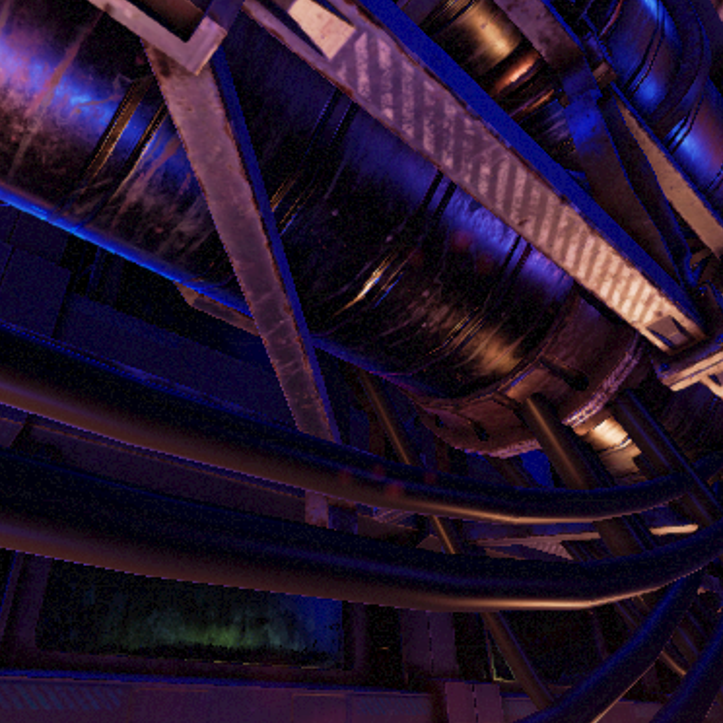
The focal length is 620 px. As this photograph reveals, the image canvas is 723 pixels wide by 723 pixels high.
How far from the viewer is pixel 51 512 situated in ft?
2.93

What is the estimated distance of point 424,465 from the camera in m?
3.75

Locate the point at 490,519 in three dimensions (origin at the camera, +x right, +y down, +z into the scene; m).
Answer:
(0.42, 0.51, 1.93)

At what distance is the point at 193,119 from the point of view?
4.85 ft

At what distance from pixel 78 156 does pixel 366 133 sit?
0.89 metres

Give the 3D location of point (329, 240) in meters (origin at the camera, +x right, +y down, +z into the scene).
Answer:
(-0.10, -0.44, 2.29)

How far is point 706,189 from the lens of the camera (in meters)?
5.26

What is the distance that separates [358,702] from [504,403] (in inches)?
148

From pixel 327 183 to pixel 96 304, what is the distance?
416 centimetres

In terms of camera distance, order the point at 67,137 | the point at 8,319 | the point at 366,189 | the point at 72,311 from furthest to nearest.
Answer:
the point at 72,311 > the point at 8,319 > the point at 366,189 > the point at 67,137

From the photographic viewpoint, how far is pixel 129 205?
211cm

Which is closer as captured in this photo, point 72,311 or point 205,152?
point 205,152

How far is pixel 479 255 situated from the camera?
2542 mm

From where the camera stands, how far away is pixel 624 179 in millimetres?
2887

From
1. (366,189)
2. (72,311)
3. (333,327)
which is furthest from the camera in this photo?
(72,311)

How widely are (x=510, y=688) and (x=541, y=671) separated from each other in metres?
1.06

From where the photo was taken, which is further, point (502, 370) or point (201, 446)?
point (502, 370)

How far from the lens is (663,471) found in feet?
10.8

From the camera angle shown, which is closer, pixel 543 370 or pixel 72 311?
pixel 543 370

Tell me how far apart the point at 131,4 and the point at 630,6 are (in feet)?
14.2

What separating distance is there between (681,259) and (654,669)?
934cm

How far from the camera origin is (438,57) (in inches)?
66.6

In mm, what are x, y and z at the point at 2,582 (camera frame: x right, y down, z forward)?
(-2509, 1572, 4640)
